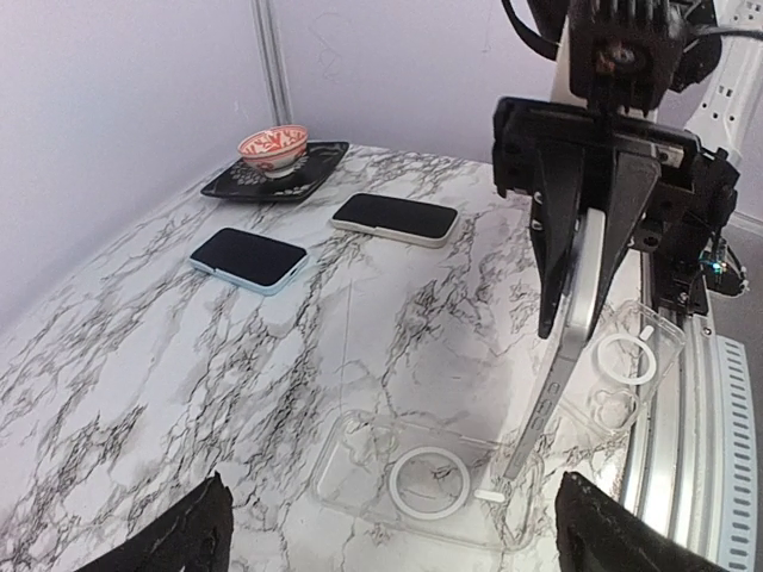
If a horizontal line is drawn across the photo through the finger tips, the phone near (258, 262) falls above it.
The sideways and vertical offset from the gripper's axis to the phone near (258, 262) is 0.149 m to the left and 0.061 m down.
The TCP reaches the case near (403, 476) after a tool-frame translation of 0.009 m to the right, 0.136 m down and 0.122 m forward.
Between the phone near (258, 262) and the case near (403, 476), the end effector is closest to the case.
